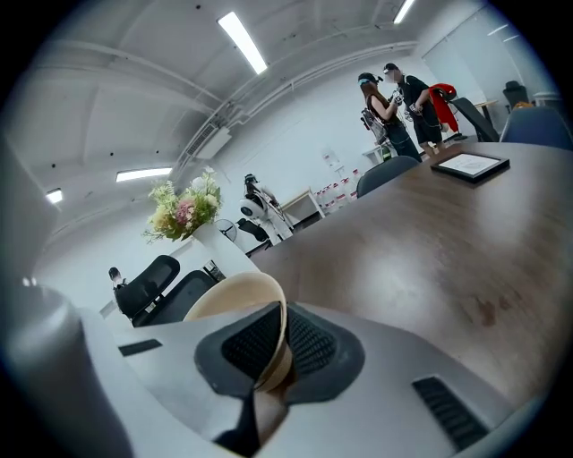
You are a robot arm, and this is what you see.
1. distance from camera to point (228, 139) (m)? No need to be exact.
2.61 metres.
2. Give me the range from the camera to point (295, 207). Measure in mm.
3257 millimetres.
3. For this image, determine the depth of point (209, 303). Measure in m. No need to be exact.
0.13 metres.
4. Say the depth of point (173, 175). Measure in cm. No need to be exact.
270 centimetres.
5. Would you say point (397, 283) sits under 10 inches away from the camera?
Yes.
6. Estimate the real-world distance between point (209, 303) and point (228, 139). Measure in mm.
3585 millimetres.
